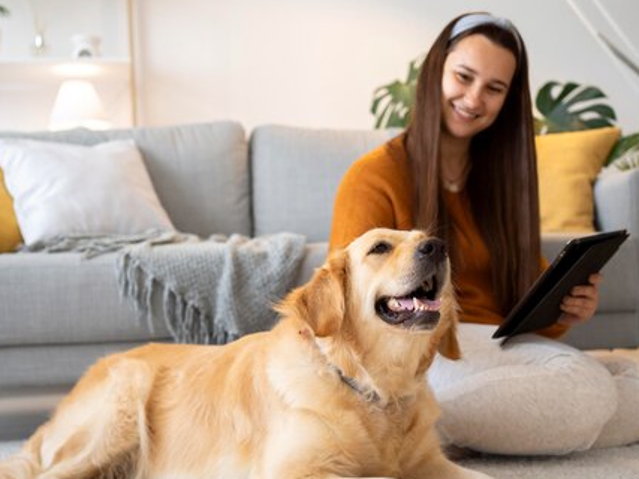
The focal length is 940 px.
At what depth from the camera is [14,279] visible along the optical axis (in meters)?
2.65

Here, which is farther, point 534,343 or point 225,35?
point 225,35

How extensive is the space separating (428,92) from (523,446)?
848 mm

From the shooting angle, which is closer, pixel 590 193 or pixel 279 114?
pixel 590 193

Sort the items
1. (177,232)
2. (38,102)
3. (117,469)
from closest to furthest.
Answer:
1. (117,469)
2. (177,232)
3. (38,102)

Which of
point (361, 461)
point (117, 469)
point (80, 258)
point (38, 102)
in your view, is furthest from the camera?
point (38, 102)

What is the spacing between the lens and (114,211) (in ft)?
10.6

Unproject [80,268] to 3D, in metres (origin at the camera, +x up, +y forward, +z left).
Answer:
(-0.08, 2.70, 0.68)

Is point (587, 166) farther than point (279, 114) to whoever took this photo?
No

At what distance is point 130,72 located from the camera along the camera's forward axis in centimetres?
475

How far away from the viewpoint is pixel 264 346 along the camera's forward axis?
1782mm

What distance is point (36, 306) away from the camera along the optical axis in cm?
264

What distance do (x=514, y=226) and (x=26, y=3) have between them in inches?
134

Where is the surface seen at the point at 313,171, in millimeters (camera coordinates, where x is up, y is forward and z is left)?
(264, 3659, 23)

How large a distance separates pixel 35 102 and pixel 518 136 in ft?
10.7

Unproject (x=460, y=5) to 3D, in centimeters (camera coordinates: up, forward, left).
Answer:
(127, 514, -77)

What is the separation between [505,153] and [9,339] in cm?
144

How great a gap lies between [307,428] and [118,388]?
0.50 m

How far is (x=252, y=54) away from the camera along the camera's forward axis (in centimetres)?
501

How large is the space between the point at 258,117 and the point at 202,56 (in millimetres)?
429

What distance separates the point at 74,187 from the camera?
10.6 feet

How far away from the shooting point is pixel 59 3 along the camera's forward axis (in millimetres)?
4862

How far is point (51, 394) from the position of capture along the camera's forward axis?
4029 millimetres
